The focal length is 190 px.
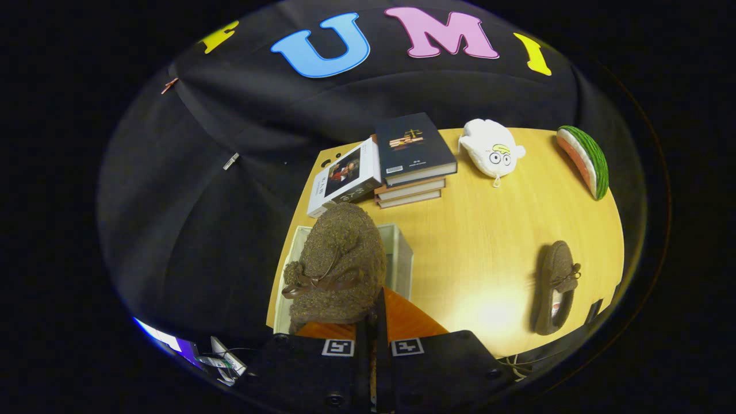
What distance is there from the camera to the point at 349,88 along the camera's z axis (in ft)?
1.726

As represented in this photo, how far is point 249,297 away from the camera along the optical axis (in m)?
0.673

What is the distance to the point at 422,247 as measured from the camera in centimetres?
41.3

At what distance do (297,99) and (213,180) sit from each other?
55.8 cm

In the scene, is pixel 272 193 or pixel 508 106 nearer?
pixel 508 106

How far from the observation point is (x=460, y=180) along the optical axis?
1.525 feet

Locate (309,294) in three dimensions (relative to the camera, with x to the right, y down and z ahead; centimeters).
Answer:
(-4.1, 5.9, 10.6)

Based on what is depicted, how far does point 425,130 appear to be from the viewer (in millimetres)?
447

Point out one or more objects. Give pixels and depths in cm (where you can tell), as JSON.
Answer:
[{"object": "wooden table", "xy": [489, 230], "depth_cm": 37.0}, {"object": "brown fuzzy shoe", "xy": [339, 264], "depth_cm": 12.4}, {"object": "white plush toy", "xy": [491, 150], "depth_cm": 37.4}, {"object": "open white storage box", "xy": [404, 253]}, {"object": "watermelon-slice toy", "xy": [586, 160]}]

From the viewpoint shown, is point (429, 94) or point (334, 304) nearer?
point (334, 304)

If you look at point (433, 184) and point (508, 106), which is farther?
point (508, 106)

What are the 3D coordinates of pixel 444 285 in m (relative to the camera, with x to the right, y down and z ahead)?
(0.148, 0.171, 0.351)

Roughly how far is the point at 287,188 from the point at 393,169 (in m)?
0.752

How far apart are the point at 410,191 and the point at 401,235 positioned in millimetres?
189

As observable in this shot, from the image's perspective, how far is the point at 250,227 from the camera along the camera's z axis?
0.774 m

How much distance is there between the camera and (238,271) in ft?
2.203

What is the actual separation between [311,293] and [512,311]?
393 mm

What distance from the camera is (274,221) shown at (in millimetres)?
889
